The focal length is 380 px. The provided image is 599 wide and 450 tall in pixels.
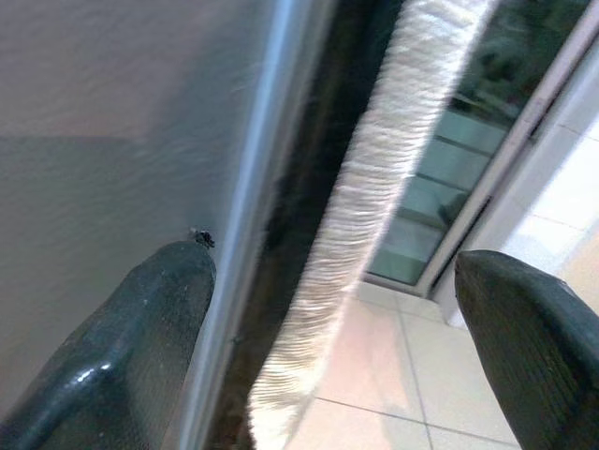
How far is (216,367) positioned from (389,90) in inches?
3.92

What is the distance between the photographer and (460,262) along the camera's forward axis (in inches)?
3.99

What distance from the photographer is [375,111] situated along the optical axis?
0.249ft

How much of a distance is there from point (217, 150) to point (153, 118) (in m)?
0.017

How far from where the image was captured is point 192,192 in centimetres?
10.3

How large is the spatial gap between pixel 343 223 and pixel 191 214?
1.74 inches

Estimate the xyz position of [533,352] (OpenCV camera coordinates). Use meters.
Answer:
(0.041, 0.022, 0.067)

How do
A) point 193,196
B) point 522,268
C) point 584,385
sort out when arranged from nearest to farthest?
point 584,385, point 522,268, point 193,196

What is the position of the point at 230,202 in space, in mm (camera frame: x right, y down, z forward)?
(-19, -7, 104)

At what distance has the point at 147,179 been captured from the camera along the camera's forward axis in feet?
0.321

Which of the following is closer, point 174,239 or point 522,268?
point 522,268

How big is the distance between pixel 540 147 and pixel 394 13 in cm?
127.4

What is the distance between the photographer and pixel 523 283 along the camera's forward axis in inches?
2.90

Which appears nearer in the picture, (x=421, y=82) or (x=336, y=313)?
(x=421, y=82)

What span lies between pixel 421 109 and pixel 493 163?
1278 mm

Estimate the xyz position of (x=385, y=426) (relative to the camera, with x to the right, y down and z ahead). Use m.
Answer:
(0.212, 0.506, 0.966)

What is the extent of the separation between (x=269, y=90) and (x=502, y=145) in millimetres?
1275

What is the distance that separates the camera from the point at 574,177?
41.81 inches

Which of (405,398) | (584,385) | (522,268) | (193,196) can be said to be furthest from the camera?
(405,398)

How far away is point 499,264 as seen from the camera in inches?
3.33

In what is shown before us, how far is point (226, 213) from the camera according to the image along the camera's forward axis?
107mm

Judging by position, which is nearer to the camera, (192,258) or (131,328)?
(131,328)

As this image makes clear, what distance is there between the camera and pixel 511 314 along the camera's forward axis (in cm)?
7.5
